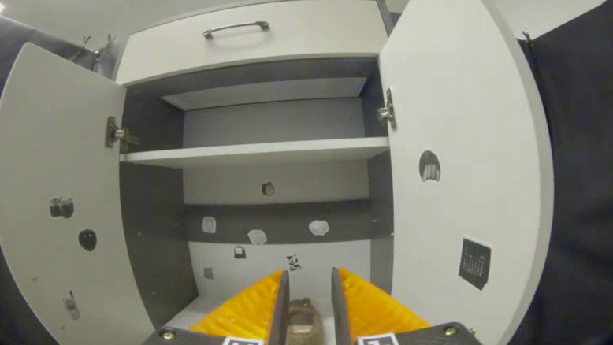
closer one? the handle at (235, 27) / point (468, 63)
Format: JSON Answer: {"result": "point (468, 63)"}
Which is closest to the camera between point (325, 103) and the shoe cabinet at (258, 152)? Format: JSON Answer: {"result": "shoe cabinet at (258, 152)"}
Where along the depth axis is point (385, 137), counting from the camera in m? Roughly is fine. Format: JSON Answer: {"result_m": 0.36}
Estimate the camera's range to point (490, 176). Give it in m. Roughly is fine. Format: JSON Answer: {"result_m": 0.13}
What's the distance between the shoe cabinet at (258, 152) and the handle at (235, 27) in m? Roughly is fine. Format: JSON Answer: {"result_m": 0.25}
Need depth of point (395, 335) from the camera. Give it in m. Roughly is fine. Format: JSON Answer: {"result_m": 0.07}
